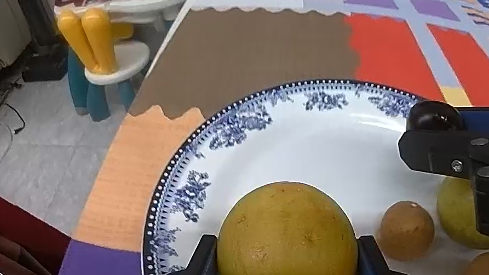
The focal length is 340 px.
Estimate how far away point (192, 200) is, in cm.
16.1
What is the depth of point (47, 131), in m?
1.18
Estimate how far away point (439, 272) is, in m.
0.15
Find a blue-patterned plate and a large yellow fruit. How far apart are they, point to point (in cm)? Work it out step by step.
Blue-patterned plate: pixel (332, 135), depth: about 20.5 cm
Large yellow fruit: pixel (286, 241), depth: about 9.7 cm
Offset across the image: about 4.8 cm
Depth offset = 20.5 - 9.7 = 10.8 cm
Total distance = sqrt(offset across the image^2 + depth offset^2) = sqrt(4.8^2 + 10.8^2) = 11.8 cm
